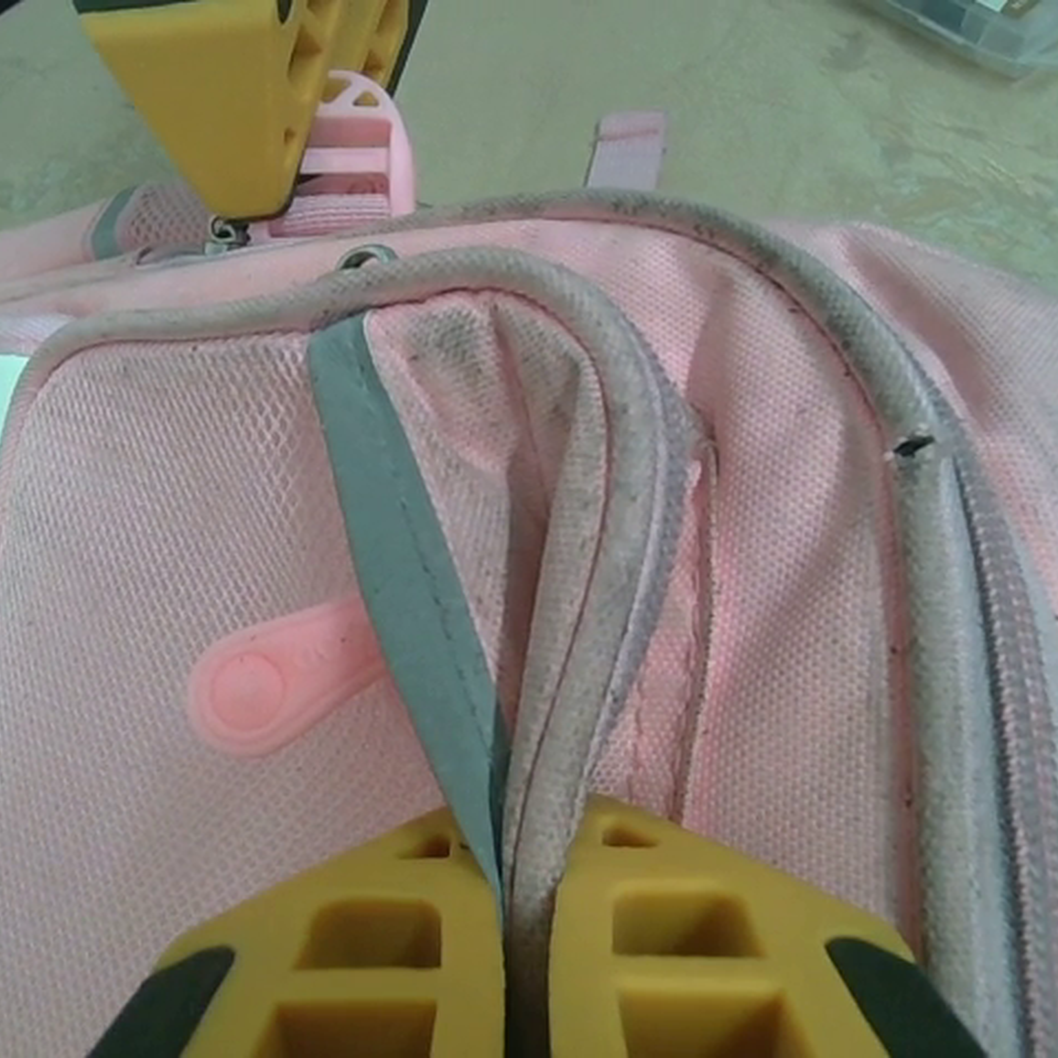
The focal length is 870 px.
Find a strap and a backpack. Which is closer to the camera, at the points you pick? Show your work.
Strap: at (627, 155), depth ≈ 32.9 cm
Backpack: at (803, 541), depth ≈ 10.1 cm
Compare the depths: 10.1 < 32.9
Closer: backpack
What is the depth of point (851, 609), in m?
0.095
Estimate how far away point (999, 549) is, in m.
0.092
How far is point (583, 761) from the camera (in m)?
0.081
